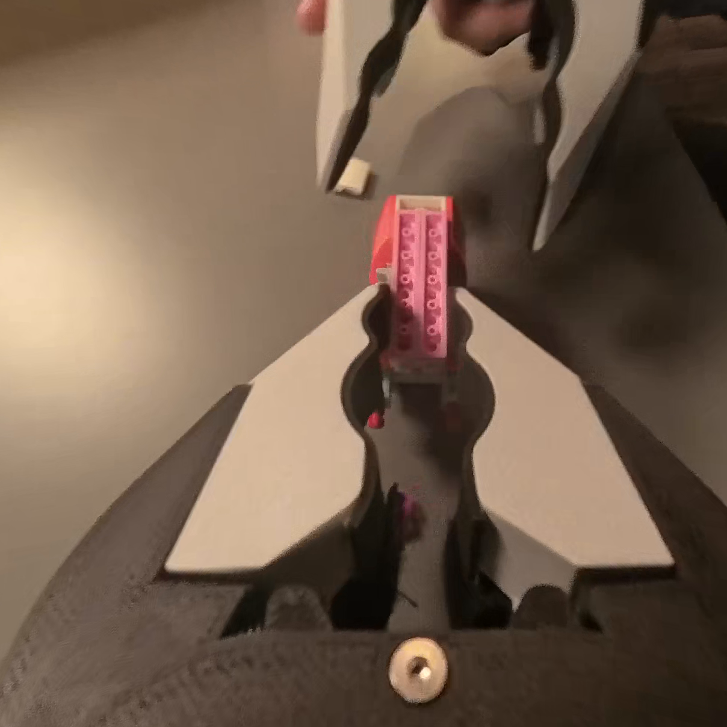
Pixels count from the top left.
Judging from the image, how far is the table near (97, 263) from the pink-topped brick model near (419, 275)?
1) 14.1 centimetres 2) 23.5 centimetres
1)
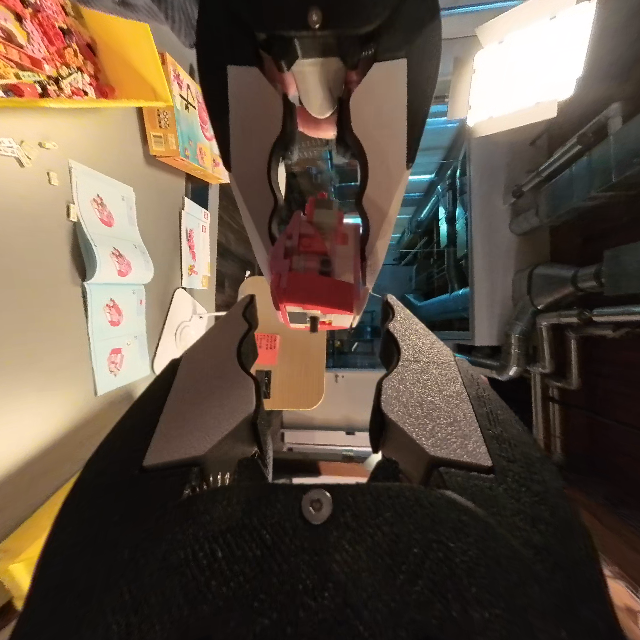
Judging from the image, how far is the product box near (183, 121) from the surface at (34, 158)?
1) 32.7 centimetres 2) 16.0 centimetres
1)
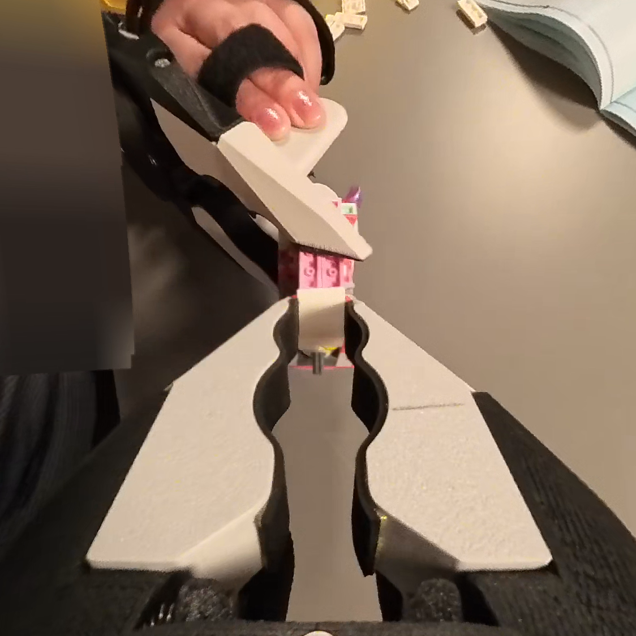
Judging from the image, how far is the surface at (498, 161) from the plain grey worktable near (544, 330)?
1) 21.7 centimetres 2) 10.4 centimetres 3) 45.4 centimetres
2)
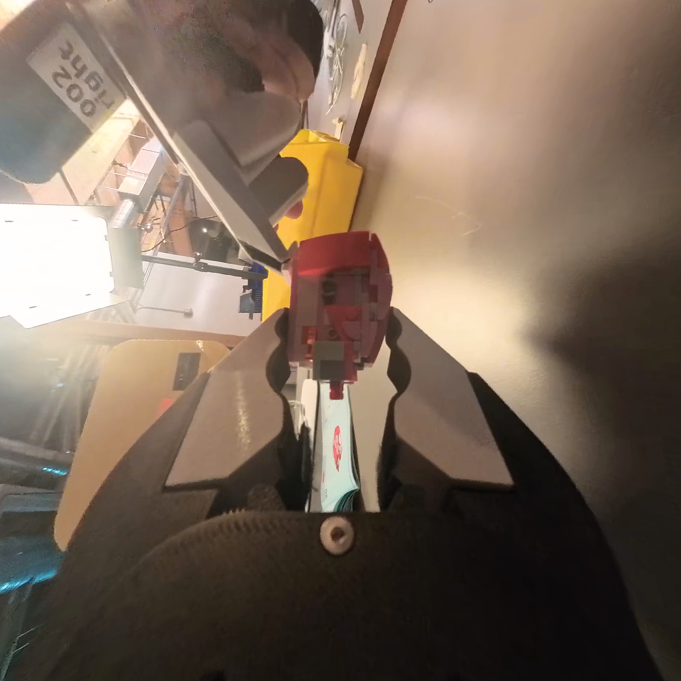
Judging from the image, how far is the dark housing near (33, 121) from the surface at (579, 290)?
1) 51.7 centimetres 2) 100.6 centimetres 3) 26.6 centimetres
3)
